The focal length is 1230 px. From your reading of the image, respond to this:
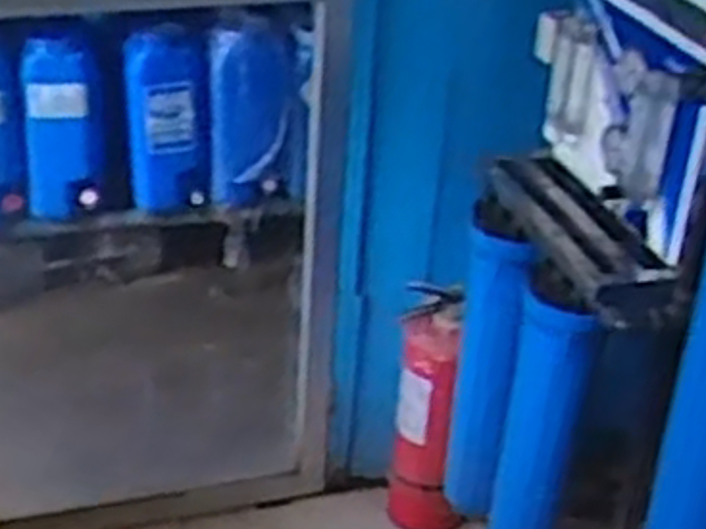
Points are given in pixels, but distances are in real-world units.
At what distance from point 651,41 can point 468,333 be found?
1.731 ft

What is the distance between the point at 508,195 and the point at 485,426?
1.245 feet

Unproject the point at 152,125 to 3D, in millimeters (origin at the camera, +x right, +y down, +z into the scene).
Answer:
(-422, -291, 2597)

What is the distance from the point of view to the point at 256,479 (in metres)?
2.054

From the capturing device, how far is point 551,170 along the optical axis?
5.444ft

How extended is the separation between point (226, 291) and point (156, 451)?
2.491 feet

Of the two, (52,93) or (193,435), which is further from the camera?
(52,93)

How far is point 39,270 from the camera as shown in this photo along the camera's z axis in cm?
267.4

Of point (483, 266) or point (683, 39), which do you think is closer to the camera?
point (683, 39)

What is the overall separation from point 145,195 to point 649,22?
1490 millimetres

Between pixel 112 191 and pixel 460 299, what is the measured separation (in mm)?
1048

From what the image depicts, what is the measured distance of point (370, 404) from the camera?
6.646 feet

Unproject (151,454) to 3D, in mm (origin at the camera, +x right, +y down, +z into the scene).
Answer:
(-339, 319, 2040)

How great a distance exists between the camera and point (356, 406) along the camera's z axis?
2.029 meters

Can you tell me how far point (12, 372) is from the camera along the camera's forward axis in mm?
2192

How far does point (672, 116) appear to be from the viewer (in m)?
1.406

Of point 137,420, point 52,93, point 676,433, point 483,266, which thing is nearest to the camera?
point 676,433

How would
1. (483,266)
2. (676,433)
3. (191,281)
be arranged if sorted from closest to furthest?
1. (676,433)
2. (483,266)
3. (191,281)

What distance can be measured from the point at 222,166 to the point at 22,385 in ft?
2.398

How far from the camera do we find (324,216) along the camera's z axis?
1.937 m

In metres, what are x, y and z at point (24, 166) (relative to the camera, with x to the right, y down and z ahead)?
(-0.690, -0.206, 2.575)

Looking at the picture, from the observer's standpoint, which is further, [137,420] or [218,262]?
[218,262]

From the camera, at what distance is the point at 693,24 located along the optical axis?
55.18 inches
